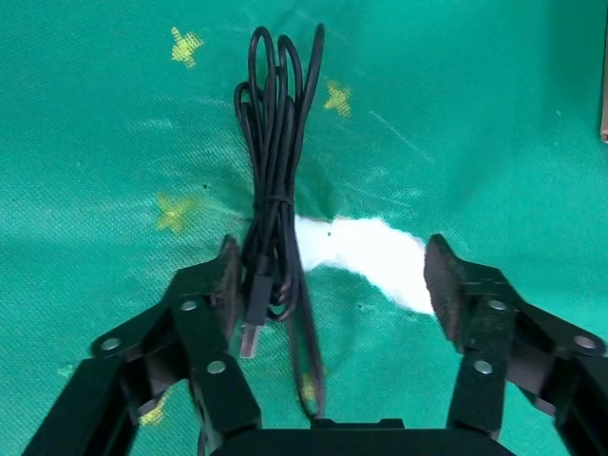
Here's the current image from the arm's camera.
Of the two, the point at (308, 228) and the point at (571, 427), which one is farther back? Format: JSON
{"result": "point at (308, 228)"}

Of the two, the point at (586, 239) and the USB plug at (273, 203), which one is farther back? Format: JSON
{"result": "point at (586, 239)"}

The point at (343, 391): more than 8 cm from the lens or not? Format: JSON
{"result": true}

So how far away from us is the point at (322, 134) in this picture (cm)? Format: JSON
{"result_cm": 17.5}

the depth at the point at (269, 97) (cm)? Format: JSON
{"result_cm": 16.0}

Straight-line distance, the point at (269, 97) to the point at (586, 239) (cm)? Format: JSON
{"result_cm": 17.5}

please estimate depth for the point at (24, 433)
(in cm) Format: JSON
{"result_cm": 14.0}

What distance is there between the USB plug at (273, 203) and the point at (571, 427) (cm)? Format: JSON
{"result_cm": 11.2}

